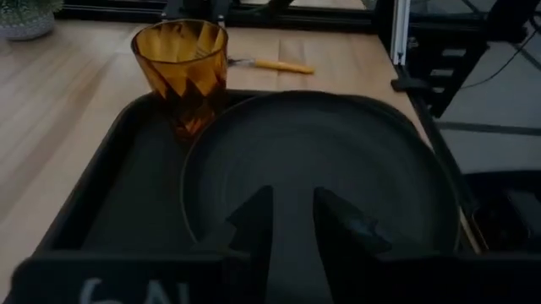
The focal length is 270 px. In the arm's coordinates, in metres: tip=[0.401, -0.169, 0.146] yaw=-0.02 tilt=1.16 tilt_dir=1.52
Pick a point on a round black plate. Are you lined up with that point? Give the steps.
Round black plate: pixel (320, 160)
Spot straight below the gripper: below the image
Error right in the image ≈ 0.051 m
Error up in the image ≈ 0.150 m
Image right, in the arm's axes = (cos(yaw), sin(yaw)) = (cos(-0.02), sin(-0.02)) = (1.000, -0.020)
Image up, in the arm's axes = (-sin(yaw), cos(yaw)) = (0.020, 1.000)
Move = error right × image right + error up × image up = 0.051 × (1.000, -0.020) + 0.150 × (0.020, 1.000) = (0.054, 0.149) m
Goal = tip + move = (0.401, -0.169) + (0.054, 0.149) = (0.455, -0.020) m
Length of the move = √(0.054² + 0.149²) = 0.158 m
Lined up (within 0.02 m)? 0.158 ≥ 0.02, so no
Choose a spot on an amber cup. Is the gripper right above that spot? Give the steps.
Amber cup: pixel (183, 68)
Spot straight below the gripper: below the image
Error right in the image ≈ -0.087 m
Error up in the image ≈ 0.156 m
Image right, in the arm's axes = (cos(yaw), sin(yaw)) = (cos(-0.02), sin(-0.02)) = (1.000, -0.020)
Image up, in the arm's axes = (-sin(yaw), cos(yaw)) = (0.020, 1.000)
Move = error right × image right + error up × image up = -0.087 × (1.000, -0.020) + 0.156 × (0.020, 1.000) = (-0.084, 0.158) m
Goal = tip + move = (0.401, -0.169) + (-0.084, 0.158) = (0.317, -0.011) m
Length of the move = √((-0.084)² + 0.158²) = 0.179 m
Lined up (within 0.02 m)? 0.179 ≥ 0.02, so no
